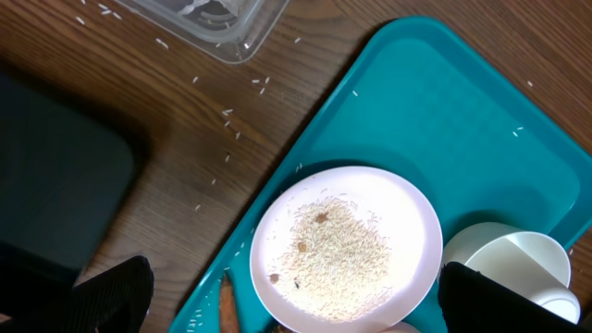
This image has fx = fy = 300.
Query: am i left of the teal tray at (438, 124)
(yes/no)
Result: yes
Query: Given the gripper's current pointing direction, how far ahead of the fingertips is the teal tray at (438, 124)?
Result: Still 20.0 cm.
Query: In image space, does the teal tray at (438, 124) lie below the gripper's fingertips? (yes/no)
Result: No.
